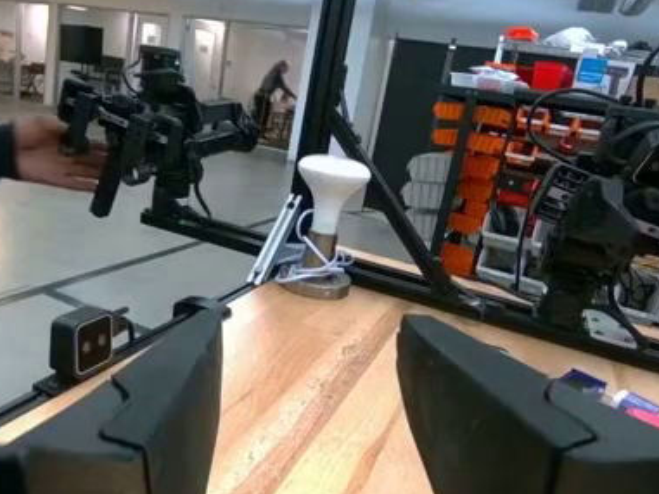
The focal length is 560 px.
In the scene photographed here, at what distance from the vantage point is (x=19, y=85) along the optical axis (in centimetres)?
483.6

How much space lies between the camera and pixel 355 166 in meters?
0.721

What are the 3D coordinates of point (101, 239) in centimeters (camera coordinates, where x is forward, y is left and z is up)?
(337.9, 144.4, 4.9)

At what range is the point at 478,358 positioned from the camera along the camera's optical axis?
85mm

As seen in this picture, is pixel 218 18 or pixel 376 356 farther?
pixel 218 18

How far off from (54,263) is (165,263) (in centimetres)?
62.2

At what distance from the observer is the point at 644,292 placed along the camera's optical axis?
7.289 ft

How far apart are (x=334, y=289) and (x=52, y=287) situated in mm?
2292

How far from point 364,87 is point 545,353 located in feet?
16.434

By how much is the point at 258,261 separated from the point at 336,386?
0.279 metres

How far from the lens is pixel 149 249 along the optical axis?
337.7 cm

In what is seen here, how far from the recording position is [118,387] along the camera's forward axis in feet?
0.227

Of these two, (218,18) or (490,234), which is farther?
(218,18)

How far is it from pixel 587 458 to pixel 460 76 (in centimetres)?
285.9

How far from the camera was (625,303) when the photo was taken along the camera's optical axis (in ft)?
7.371

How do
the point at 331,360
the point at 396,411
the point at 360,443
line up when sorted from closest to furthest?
the point at 360,443 → the point at 396,411 → the point at 331,360

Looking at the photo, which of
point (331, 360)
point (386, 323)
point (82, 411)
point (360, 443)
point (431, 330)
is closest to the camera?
point (82, 411)

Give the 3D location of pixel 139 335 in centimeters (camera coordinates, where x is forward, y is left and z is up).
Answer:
(53.1, 18.7, -8.7)

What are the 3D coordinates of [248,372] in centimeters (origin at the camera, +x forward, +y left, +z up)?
(50.7, 7.5, -11.4)

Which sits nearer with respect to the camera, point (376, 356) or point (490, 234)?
point (376, 356)

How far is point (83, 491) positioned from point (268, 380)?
47.1 centimetres

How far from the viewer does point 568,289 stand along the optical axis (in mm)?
730

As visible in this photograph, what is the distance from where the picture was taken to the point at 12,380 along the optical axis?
179.3cm
